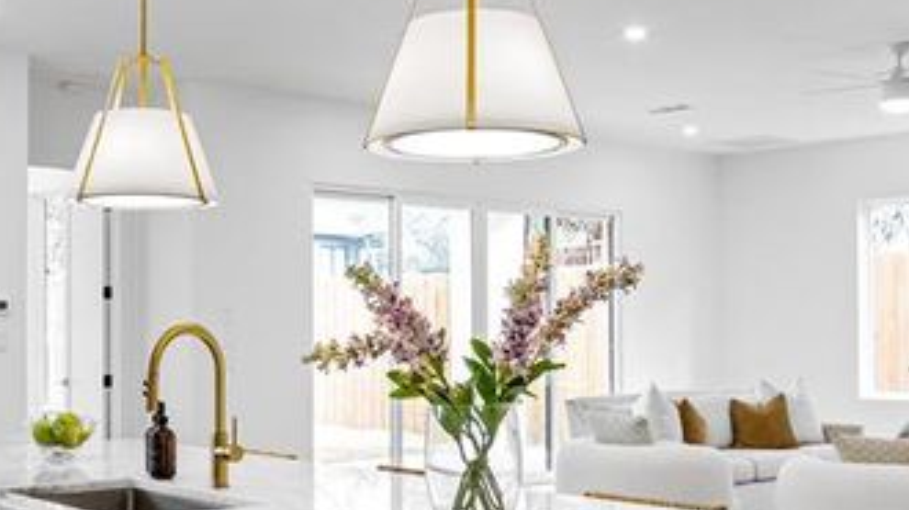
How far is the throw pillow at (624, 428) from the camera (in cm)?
666.8
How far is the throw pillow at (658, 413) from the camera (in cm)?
726.4
